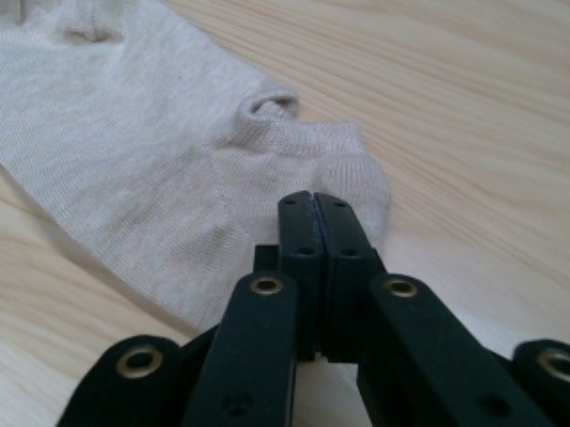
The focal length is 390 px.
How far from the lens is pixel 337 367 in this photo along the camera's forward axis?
0.10 m

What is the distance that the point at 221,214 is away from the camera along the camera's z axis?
101 mm

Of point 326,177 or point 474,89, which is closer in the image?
point 326,177

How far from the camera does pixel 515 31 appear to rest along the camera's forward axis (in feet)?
0.57

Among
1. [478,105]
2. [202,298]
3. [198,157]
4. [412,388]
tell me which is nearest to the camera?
[412,388]

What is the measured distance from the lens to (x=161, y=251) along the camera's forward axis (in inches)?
3.77

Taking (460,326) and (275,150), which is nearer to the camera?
(460,326)

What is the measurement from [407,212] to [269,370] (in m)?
0.08

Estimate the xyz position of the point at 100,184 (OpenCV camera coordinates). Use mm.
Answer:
(-49, -8, 103)

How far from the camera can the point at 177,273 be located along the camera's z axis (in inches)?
3.68

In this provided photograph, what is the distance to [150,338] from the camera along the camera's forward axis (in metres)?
0.06

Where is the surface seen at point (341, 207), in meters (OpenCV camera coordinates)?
(0.014, -0.002, 0.095)

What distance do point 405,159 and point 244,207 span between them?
6.1 cm

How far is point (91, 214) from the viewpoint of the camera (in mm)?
97

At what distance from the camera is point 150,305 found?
92mm

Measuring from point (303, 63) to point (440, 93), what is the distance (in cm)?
5.4

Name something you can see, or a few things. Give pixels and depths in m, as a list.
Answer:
- sock [170, 152]: 0.115 m

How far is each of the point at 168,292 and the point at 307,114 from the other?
2.91 inches
